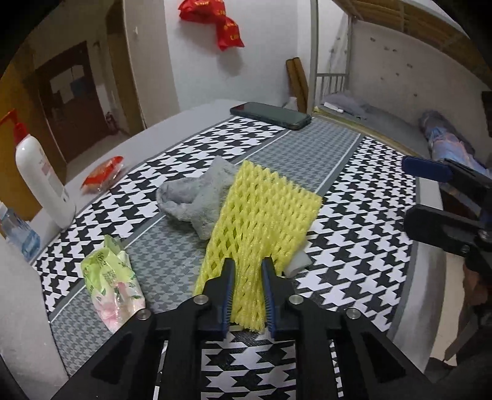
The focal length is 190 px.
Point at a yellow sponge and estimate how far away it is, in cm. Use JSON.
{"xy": [267, 215], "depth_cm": 13.2}
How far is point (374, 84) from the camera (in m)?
1.245
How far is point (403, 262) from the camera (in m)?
0.131
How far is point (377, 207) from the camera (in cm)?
17.9
